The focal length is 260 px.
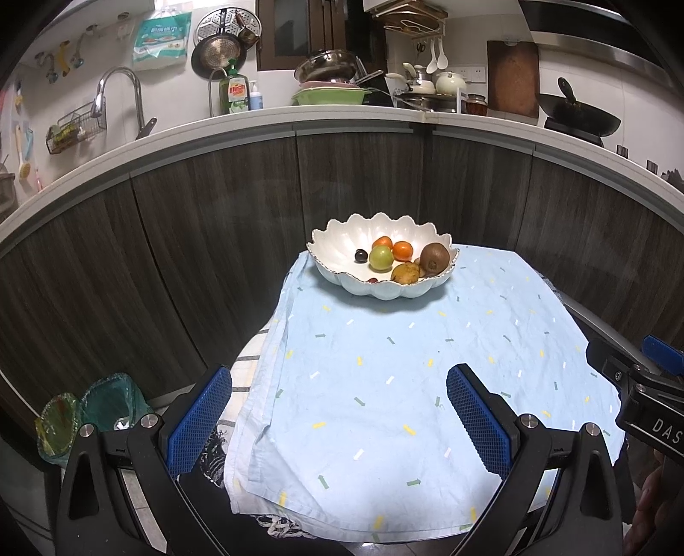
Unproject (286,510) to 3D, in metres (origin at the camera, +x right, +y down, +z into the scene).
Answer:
(-0.048, 0.201, 0.175)

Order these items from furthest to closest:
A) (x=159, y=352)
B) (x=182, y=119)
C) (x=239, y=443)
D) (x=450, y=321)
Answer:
(x=182, y=119) > (x=159, y=352) > (x=450, y=321) > (x=239, y=443)

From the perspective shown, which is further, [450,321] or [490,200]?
[490,200]

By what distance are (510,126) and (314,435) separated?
29.16 inches

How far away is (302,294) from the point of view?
1.485 ft

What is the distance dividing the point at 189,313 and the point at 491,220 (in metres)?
0.872

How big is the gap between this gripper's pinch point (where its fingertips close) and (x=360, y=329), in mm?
261

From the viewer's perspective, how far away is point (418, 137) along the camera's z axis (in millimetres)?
718

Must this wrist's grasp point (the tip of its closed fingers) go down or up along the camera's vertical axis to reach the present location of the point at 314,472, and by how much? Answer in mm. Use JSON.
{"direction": "down", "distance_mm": 147}

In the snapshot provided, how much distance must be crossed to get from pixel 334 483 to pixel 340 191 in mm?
663

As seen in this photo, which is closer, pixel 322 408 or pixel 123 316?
pixel 322 408

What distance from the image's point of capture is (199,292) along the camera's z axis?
61.0 cm

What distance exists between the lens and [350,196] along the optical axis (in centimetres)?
70.9

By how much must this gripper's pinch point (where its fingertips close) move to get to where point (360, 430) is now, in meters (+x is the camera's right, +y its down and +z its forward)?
(0.024, 0.116, 0.127)

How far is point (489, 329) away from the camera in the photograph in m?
0.373

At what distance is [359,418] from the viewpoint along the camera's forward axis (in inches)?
10.67

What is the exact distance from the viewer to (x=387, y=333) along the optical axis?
1.253 ft

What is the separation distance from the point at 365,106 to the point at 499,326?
604mm

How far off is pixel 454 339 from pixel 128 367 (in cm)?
83.5

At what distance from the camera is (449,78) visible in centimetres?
84.8

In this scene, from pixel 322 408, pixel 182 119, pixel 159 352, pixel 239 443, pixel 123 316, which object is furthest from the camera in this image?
pixel 182 119

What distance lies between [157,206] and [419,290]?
1.815ft

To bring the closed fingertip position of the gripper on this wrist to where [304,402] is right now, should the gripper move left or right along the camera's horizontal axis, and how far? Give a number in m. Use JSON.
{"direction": "left", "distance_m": 0.040}

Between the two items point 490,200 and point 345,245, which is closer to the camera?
point 345,245

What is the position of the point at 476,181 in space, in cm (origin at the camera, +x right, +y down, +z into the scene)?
(39.3, -31.2, 63.0)

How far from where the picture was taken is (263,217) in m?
0.609

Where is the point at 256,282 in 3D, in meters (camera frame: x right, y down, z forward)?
(-0.223, -0.022, 0.691)
